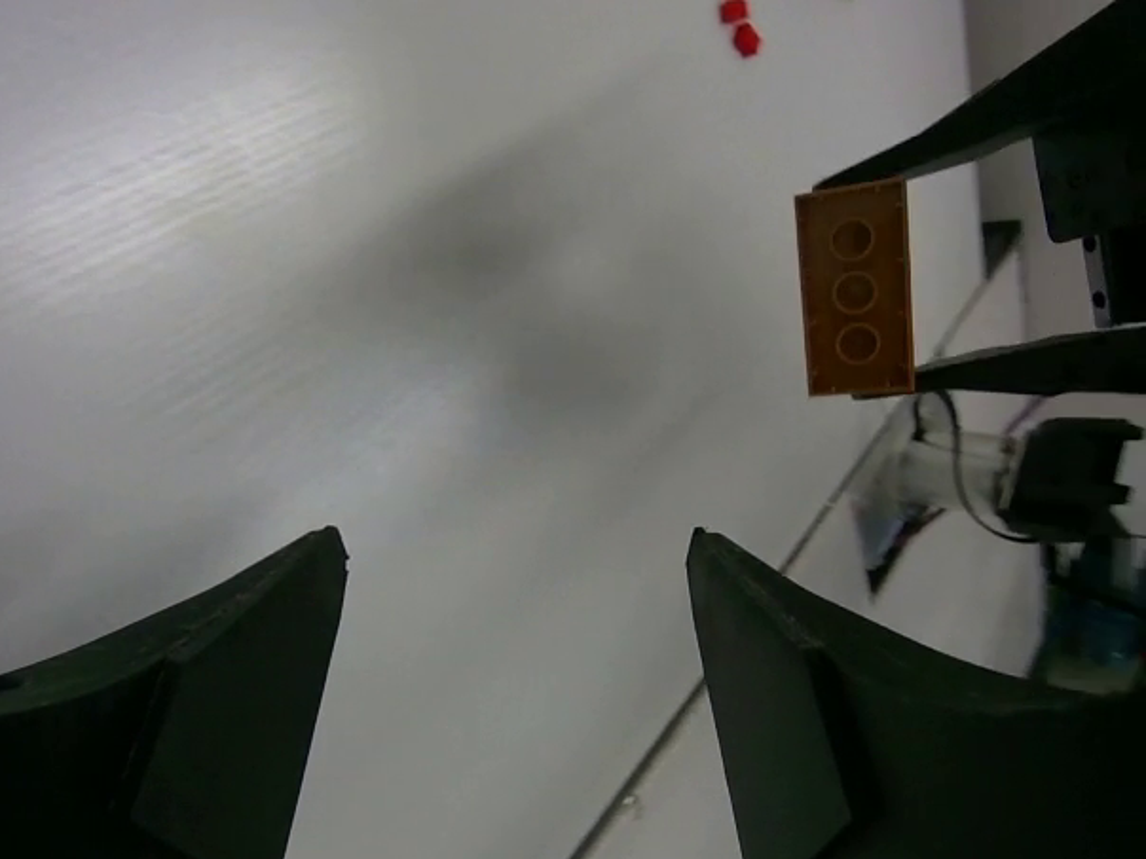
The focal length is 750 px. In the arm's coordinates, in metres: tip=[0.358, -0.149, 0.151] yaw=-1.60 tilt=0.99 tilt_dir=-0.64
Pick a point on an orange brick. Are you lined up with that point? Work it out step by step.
Orange brick: at (852, 228)
Spot straight below the gripper: (251, 474)
Offset right in the picture ~ 0.136 m
Offset up in the picture ~ 0.078 m
Picture right, in the arm's axes = (cos(yaw), sin(yaw)) = (cos(-1.60), sin(-1.60)) = (-0.029, -1.000)
Picture up, in the arm's axes = (-sin(yaw), cos(yaw)) = (1.000, -0.029)
Move = offset right * picture right + offset up * picture up = 0.136 * (-0.029, -1.000) + 0.078 * (1.000, -0.029) = (0.074, -0.138) m
Goal = tip + move = (0.358, -0.149) + (0.074, -0.138) = (0.432, -0.287) m
Length of the move = sqrt(0.074**2 + (-0.138)**2) = 0.157 m
Lined up (within 0.02 m)? 0.157 >= 0.02, so no
